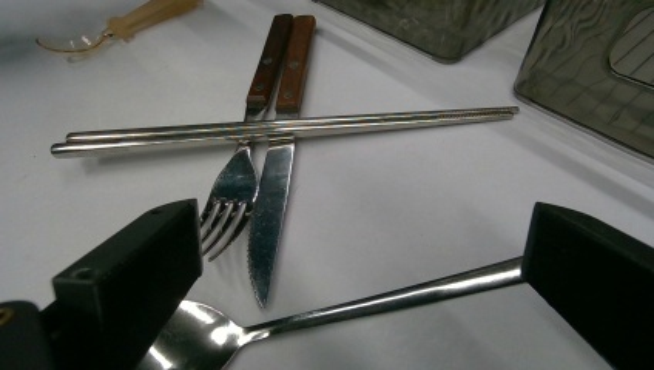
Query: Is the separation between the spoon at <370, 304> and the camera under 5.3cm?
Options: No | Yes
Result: No
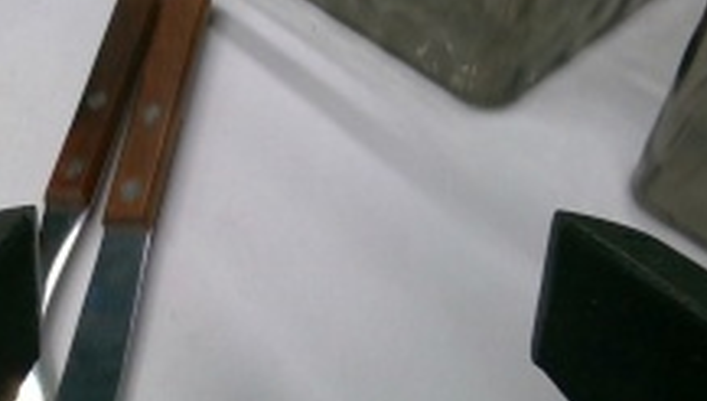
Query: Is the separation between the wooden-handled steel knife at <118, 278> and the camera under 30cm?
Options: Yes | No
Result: Yes
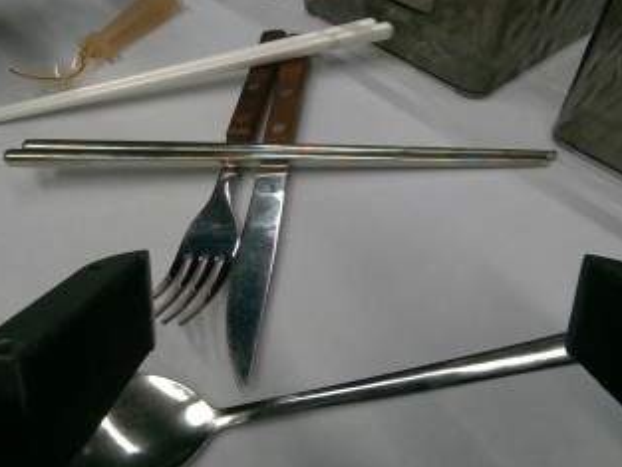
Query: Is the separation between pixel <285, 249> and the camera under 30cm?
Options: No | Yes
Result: Yes
